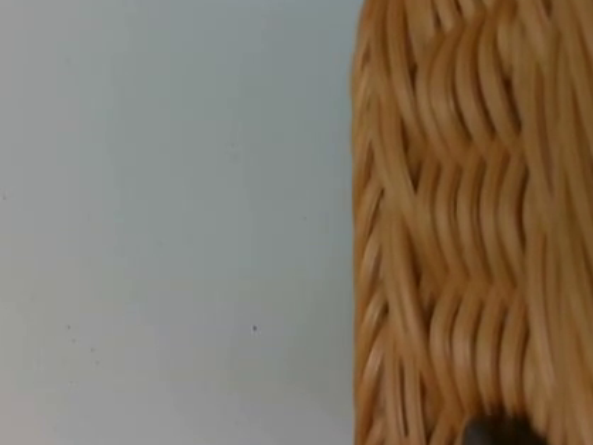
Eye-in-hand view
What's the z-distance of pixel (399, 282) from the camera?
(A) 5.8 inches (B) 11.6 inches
A
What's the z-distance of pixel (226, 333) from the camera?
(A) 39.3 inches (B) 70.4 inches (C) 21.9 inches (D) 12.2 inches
D
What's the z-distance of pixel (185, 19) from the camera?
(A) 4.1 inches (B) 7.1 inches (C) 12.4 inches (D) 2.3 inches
C
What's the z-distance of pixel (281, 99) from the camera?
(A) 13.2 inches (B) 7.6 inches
A
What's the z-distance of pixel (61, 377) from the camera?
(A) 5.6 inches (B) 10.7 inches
B
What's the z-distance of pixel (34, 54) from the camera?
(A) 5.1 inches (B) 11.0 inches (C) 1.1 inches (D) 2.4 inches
B
